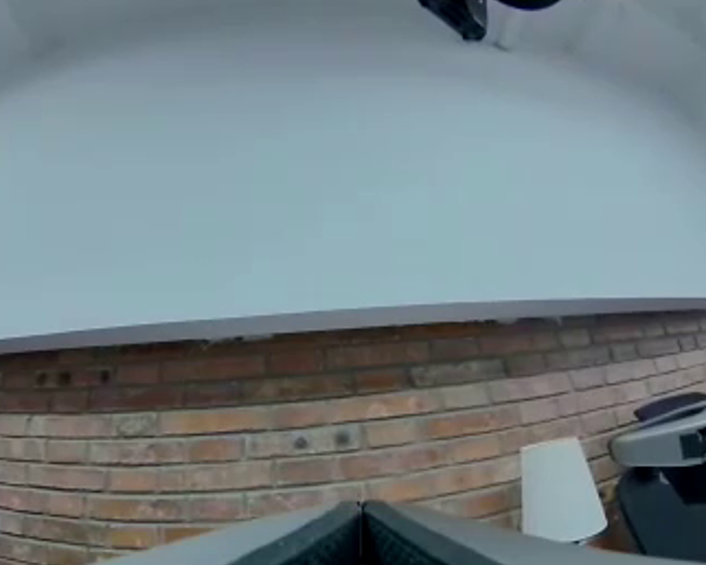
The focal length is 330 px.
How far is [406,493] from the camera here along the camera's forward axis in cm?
56.8

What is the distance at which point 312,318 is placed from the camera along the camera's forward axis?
63.4 cm

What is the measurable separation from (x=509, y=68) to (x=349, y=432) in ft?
5.007

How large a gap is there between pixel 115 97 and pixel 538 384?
1539mm

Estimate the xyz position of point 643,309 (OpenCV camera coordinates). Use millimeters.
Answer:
(864, 49, 790)

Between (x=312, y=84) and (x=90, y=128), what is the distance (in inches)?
27.29

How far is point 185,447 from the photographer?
575mm

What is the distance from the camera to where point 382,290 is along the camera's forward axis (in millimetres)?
637

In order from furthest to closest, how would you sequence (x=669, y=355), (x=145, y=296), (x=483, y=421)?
(x=669, y=355), (x=483, y=421), (x=145, y=296)

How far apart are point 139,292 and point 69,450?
401 mm

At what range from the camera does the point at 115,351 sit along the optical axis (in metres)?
0.660

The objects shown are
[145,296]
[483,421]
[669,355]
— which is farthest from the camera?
[669,355]

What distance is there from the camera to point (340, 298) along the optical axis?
619 mm

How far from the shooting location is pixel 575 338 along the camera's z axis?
2.596 ft

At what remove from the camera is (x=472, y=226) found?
745 mm

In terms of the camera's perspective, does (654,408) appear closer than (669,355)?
Yes

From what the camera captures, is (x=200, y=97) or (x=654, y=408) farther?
(x=200, y=97)

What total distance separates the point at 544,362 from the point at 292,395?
62.5cm

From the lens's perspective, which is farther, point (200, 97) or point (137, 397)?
point (200, 97)

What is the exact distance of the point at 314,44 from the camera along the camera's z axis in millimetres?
1144

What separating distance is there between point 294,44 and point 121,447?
138.9 cm

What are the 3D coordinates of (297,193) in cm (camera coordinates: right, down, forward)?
(-12.5, -20.2, 74.2)

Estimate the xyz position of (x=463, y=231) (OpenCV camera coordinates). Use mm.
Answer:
(250, -121, 735)
